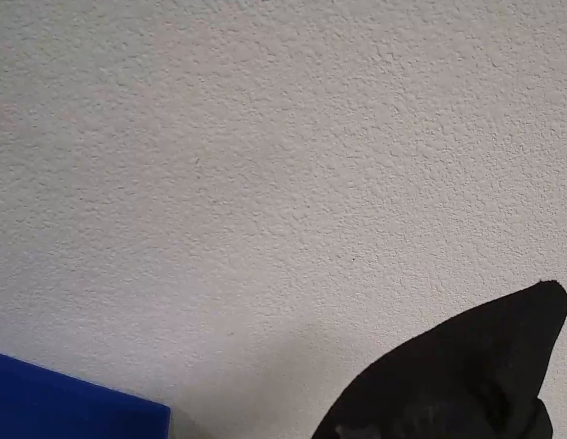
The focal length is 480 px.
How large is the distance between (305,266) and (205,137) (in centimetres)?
10.3

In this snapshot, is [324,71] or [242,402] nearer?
[324,71]

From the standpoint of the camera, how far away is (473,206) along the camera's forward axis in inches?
12.26

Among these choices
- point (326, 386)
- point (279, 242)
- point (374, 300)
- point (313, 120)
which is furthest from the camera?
point (326, 386)

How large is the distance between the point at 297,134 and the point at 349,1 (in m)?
0.074

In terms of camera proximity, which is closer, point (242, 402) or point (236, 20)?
point (236, 20)

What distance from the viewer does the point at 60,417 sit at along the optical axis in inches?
13.61

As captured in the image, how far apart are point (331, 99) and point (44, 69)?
5.88 inches

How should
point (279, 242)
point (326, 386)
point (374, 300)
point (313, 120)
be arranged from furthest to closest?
point (326, 386) > point (374, 300) > point (279, 242) > point (313, 120)

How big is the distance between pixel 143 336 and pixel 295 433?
0.166 metres

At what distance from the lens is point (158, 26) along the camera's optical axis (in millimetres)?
256

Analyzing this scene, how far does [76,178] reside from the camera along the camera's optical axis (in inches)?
11.38

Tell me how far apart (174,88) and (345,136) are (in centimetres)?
9.5

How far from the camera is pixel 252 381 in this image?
1.224 ft

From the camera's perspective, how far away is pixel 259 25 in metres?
0.257

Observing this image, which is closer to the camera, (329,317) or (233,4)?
(233,4)

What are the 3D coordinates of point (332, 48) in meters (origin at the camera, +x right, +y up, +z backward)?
(0.025, 0.091, -0.264)

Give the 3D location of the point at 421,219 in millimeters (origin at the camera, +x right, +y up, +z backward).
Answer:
(91, 3, -314)

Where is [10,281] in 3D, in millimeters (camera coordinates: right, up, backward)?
(-176, -36, -316)

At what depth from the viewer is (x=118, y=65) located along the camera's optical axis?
263 millimetres

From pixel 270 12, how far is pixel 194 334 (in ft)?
0.700

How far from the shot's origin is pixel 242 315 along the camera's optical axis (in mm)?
342

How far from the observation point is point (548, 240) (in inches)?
12.93
